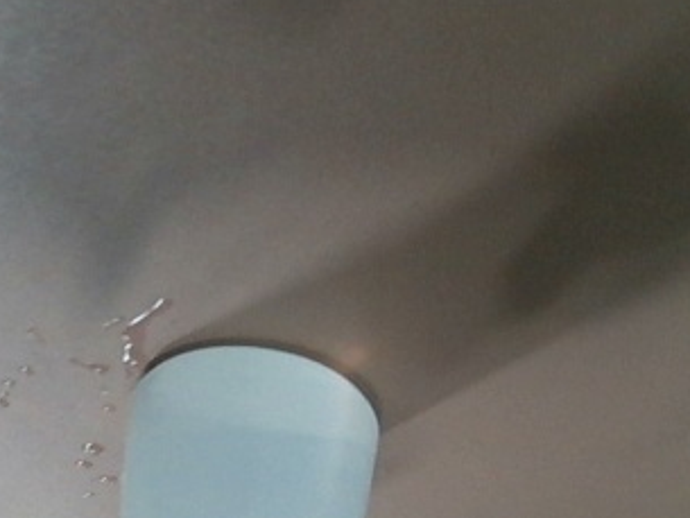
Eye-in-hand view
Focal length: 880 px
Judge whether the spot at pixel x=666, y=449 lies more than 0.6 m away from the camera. no
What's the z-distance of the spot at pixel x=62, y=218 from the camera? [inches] 7.6 in
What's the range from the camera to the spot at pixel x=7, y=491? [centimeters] 30.6 cm
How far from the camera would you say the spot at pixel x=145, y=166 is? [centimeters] 18.0 cm
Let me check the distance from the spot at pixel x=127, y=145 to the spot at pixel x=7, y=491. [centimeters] 18.8 cm
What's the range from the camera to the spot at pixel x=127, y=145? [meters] 0.176 m
